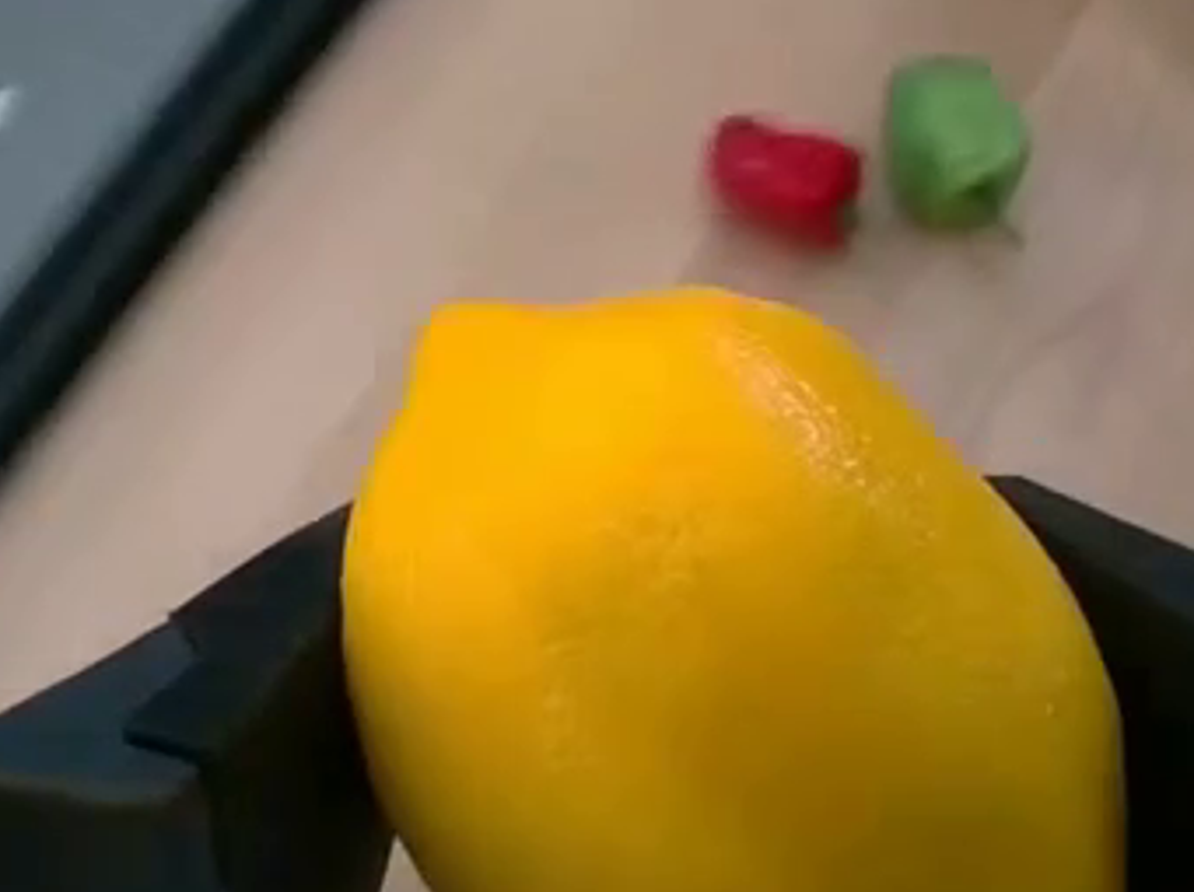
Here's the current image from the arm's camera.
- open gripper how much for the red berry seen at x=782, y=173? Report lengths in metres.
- 0.034 metres.
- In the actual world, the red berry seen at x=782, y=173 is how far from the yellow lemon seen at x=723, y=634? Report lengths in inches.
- 7.4 inches.
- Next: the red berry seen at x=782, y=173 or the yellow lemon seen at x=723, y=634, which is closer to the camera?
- The yellow lemon.
